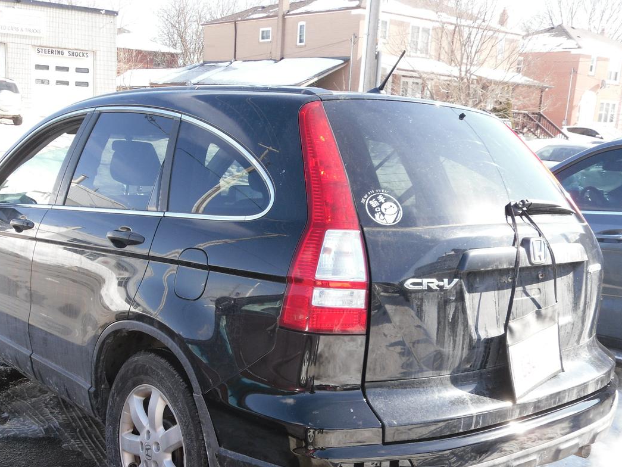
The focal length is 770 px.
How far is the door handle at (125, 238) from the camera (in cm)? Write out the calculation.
Opposite edges: (110, 242), (143, 235)
Real span ~ 11.6 cm
Apparent span = sqrt((143 - 110)**2 + (242 - 235)**2) = 34 px
Distance from the camera = focal length * real span / apparent span = 770 * 11.6 / 34 = 262.7 cm
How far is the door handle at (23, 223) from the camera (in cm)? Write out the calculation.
Opposite edges: (12, 227), (32, 221)
Real span ~ 9.4 cm
Apparent span = sqrt((32 - 12)**2 + (227 - 221)**2) = 21 px
Distance from the camera = focal length * real span / apparent span = 770 * 9.4 / 21 = 344.7 cm
